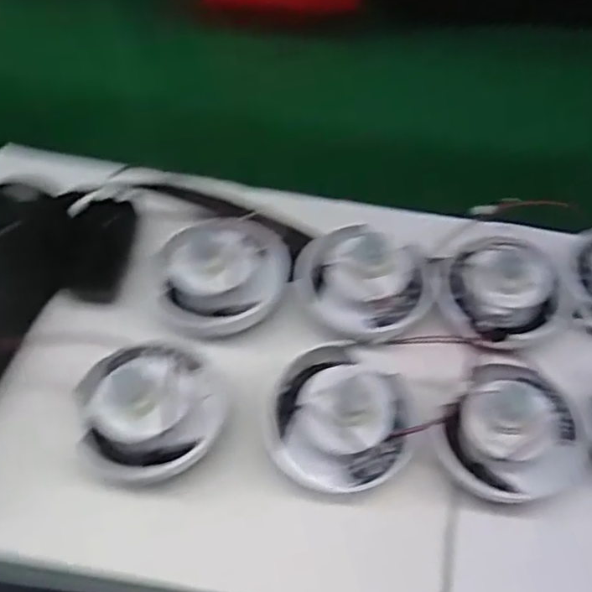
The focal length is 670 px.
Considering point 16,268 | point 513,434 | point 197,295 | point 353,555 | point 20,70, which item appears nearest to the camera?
point 513,434

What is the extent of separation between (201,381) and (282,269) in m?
0.123

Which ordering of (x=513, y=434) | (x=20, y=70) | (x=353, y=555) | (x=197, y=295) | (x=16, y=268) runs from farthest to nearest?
(x=20, y=70), (x=16, y=268), (x=197, y=295), (x=353, y=555), (x=513, y=434)

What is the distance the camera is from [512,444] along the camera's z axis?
1.435 feet

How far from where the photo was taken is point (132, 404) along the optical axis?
18.69 inches

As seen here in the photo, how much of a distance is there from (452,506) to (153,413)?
222 mm

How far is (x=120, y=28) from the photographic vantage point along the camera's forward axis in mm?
985

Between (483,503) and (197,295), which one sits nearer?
(483,503)

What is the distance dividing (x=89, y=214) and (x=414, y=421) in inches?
13.78

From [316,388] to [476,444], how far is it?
0.395 ft

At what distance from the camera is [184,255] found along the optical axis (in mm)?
556

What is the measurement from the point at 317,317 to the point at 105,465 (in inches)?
7.75

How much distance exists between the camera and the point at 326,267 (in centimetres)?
54.6

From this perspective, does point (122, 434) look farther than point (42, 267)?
No

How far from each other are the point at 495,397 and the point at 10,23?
4.171 ft

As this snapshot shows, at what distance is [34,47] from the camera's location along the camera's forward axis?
4.558 feet

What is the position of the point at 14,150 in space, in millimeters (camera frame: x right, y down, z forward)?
(-269, -136, 710)

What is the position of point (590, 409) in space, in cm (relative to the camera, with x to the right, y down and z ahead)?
(22.0, 8.5, 47.0)

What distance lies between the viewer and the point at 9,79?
4.605ft

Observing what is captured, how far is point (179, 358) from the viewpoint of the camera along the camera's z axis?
51.7 cm

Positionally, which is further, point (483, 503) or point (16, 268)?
point (16, 268)

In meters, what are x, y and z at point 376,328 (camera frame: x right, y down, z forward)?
(0.067, 0.028, 0.536)

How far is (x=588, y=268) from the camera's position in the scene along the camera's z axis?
54.6cm
